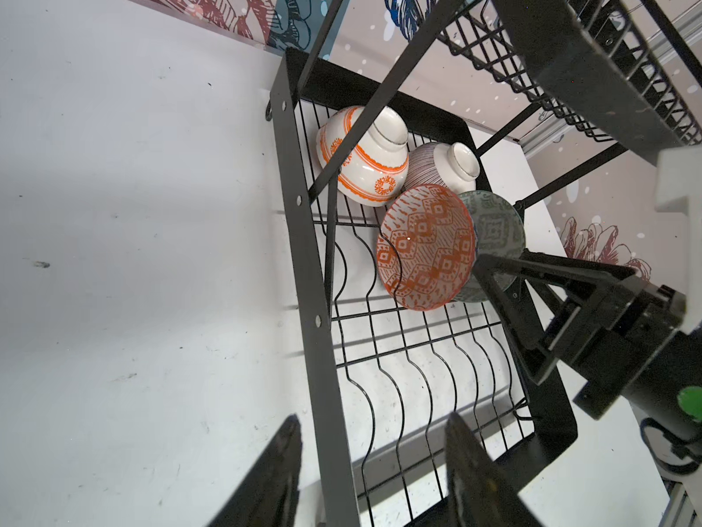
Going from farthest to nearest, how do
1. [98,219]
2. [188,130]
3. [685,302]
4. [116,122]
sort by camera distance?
[188,130]
[116,122]
[98,219]
[685,302]

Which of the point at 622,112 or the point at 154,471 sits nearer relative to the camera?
the point at 622,112

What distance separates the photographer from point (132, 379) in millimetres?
208

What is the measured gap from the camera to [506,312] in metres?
0.182

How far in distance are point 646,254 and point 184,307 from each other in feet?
2.564

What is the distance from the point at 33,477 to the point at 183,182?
0.654 feet

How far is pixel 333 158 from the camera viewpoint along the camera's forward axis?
0.207 metres

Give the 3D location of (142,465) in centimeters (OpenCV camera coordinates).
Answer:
(-12.9, 11.7, 19.6)

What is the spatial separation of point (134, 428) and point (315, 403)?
0.113 m

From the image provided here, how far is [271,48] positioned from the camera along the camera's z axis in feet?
1.335

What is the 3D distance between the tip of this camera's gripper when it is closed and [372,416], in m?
0.192

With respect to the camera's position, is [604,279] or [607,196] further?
[607,196]

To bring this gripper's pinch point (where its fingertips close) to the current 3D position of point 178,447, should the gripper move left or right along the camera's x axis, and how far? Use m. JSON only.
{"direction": "left", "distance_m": 0.119}

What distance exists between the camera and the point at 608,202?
596 millimetres

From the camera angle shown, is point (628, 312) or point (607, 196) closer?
point (628, 312)

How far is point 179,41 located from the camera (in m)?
0.315

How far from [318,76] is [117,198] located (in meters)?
0.218

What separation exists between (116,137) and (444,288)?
0.310 metres

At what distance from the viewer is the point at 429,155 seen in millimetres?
359

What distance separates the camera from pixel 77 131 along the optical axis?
24.3 cm

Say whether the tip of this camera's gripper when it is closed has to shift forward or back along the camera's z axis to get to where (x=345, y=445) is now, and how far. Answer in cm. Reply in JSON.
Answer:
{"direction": "forward", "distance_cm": 9.0}

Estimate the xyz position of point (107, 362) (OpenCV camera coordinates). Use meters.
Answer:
(-0.157, 0.060, 0.205)

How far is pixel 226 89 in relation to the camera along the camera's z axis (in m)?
0.323

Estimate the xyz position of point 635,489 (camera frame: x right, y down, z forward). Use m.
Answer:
(0.451, 0.334, 0.440)

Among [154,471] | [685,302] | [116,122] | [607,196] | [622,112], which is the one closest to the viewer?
[622,112]

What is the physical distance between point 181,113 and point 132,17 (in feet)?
0.348

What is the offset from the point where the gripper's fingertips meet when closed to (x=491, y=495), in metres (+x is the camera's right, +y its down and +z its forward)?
(0.024, -0.003, -0.033)
